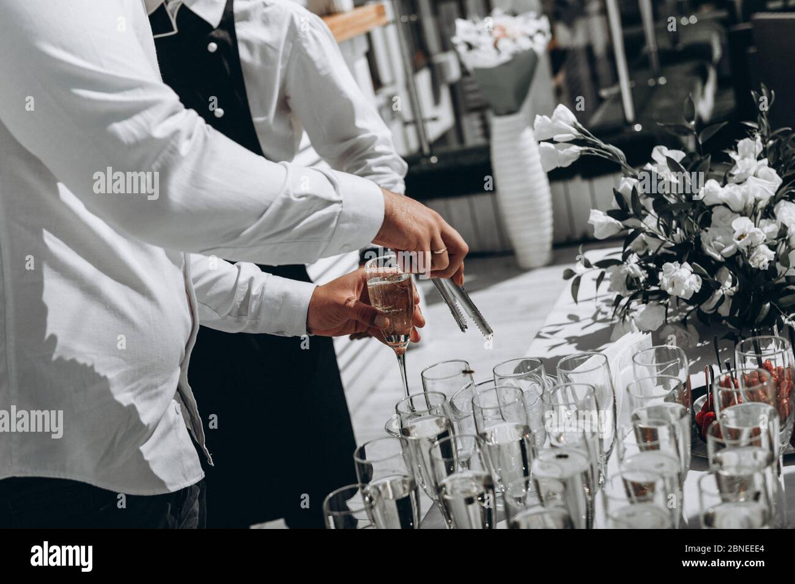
Operator: Quick one: is the drinking glass near (392,303) under 3cm wide? True or false?
Robot: False
Operator: Is the floral arrangement near (502,55) or is the tall tumbler glass near (602,392) the farther one from the camera?
Robot: floral arrangement
Operator: I'd like to know the width of the tall tumbler glass near (602,392). Use cm. Digits only.
Robot: 7
Operator: Is the drinking glass near (392,303) or is the white vase near (521,188) the farther one from the camera?
Robot: white vase
Operator: With the gripper opened to 80cm, will the floral arrangement near (502,55) fit between the fingers? True or false?
Robot: True
Operator: The drinking glass near (392,303) — how long is it (cm)? Digits only.
Robot: 21
Operator: What is the longest dimension of the white vase near (521,188) (cm)? Digits only.
Robot: 55
Operator: What is the direct line distance between the drinking glass near (392,303) and the tall tumbler glass near (602,392) (cm)? Digits only.
Robot: 37
